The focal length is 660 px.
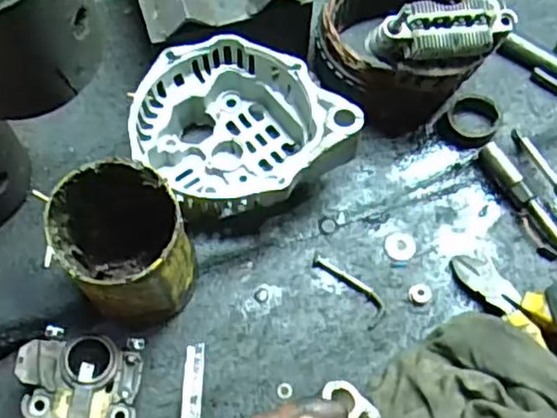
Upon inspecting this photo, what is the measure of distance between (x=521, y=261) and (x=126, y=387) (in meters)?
0.285

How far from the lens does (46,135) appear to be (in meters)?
0.510

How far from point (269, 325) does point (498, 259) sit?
16.9 cm

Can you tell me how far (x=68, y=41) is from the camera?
30.9cm

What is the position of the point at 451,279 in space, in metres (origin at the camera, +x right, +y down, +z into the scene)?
(0.121, 0.049, 0.465)

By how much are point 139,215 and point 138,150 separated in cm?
4.7

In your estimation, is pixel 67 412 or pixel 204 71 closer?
pixel 67 412

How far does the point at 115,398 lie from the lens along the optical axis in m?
0.410

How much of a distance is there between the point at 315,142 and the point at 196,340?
15.6 centimetres

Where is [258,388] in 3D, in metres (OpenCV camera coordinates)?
(-0.014, 0.119, 0.435)

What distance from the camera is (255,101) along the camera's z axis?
512 millimetres

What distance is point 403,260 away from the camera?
1.538 feet

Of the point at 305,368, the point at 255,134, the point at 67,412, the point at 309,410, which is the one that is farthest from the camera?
the point at 255,134

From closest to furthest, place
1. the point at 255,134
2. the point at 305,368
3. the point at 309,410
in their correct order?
the point at 309,410 → the point at 305,368 → the point at 255,134

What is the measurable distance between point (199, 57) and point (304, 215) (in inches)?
5.42

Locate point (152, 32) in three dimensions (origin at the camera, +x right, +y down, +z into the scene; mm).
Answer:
(-89, -124, 457)

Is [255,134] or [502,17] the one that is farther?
[255,134]

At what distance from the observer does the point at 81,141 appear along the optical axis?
509mm

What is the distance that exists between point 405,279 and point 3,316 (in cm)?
28.3

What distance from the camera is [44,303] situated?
453mm

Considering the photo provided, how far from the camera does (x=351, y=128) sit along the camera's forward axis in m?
0.418

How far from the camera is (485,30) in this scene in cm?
42.2

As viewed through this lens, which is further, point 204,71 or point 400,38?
point 204,71
